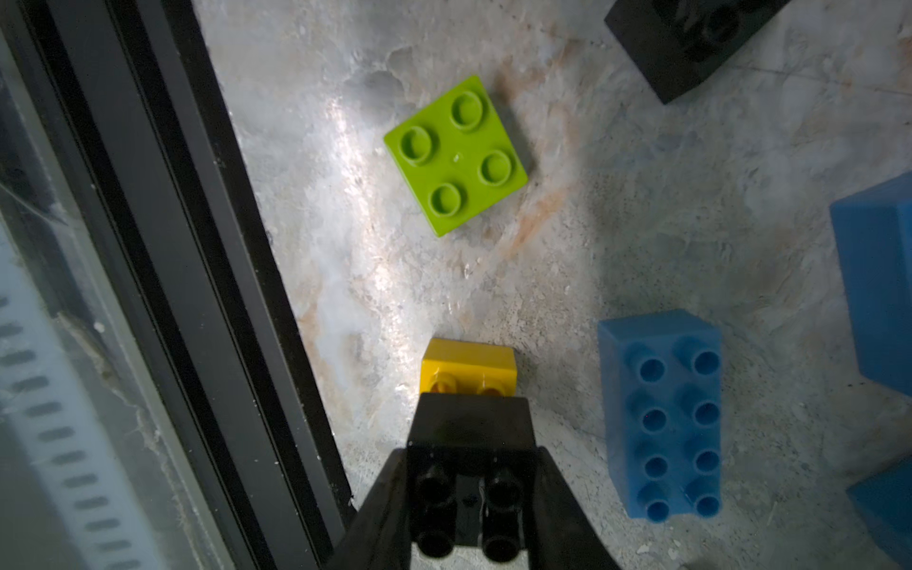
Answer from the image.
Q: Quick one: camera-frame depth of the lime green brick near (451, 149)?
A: 8.9cm
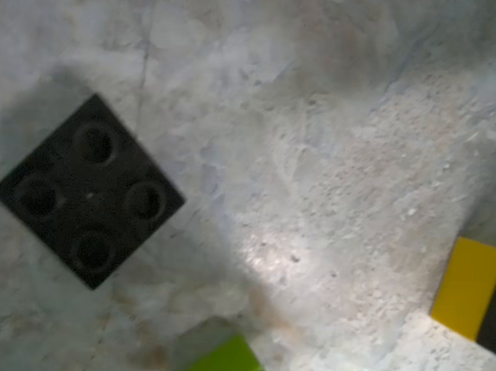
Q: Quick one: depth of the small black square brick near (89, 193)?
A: 8.3cm
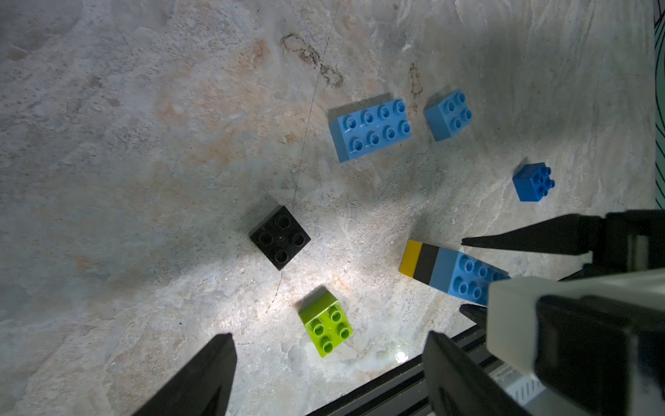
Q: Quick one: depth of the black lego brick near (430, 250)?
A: 20.5cm
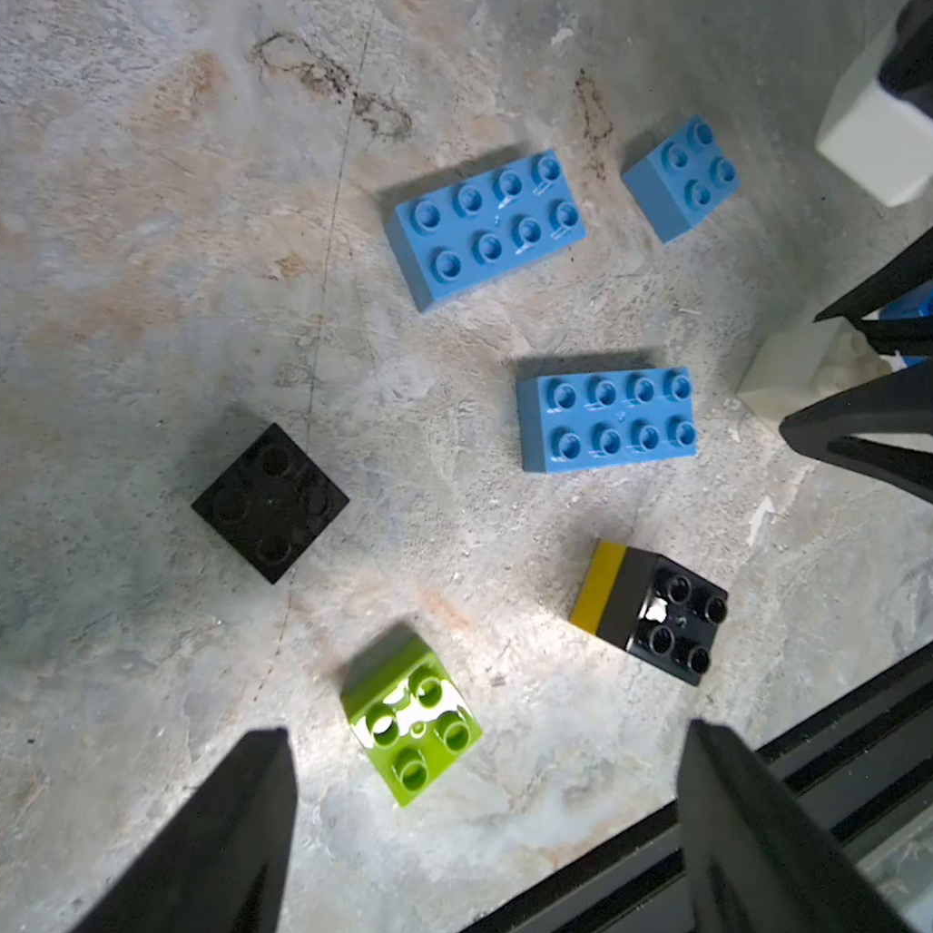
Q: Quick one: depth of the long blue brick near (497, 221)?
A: 20.9cm
